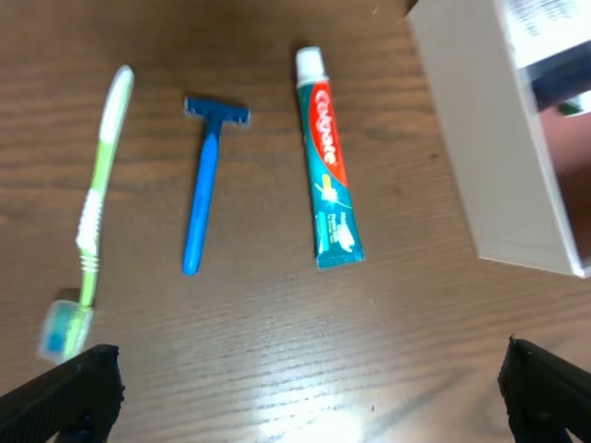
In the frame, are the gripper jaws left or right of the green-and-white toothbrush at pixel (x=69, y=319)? right
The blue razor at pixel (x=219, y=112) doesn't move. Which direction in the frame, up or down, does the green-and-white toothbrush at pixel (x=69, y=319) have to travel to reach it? up
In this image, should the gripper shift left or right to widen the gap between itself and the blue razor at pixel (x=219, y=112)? right
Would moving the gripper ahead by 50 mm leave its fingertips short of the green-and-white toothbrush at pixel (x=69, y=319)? Yes.
